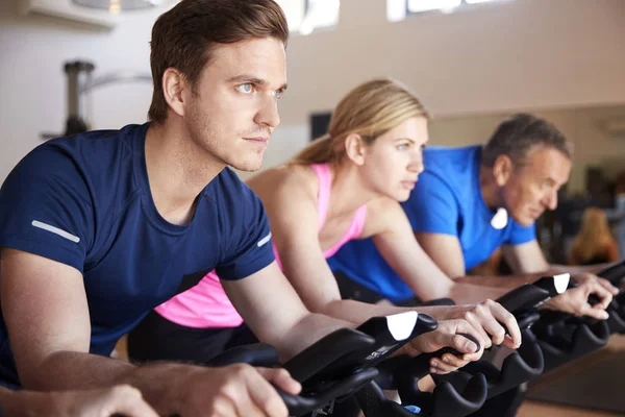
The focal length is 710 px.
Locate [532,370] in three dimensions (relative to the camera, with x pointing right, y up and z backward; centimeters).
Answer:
(40, -30, -129)

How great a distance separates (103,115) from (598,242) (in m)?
3.54

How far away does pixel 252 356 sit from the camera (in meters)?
0.83

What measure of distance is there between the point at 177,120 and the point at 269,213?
1.87 feet

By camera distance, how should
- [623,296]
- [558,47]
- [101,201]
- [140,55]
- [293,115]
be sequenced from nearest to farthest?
[101,201] → [623,296] → [140,55] → [558,47] → [293,115]

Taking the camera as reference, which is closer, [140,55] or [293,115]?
[140,55]

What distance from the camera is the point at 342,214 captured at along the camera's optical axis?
205 cm

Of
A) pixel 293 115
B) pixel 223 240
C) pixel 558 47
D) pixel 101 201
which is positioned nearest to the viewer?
pixel 101 201

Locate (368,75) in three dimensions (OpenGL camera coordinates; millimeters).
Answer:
(482, 1148, -6102)

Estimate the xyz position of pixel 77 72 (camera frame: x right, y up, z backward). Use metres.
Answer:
(-1.18, 0.68, -3.55)

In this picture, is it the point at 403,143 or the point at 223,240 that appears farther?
the point at 403,143

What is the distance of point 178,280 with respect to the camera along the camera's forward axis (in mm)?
1374

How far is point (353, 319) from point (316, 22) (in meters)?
2.50

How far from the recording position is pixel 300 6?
2.82 m

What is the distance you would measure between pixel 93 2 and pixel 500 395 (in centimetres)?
216

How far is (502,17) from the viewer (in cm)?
545

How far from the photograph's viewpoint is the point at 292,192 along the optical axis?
1.82 meters

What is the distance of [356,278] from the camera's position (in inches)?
92.7

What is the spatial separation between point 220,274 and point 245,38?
0.52 meters

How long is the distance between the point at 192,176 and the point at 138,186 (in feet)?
0.34

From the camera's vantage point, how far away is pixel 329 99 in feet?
20.5

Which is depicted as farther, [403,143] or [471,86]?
[471,86]

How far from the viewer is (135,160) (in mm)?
1252
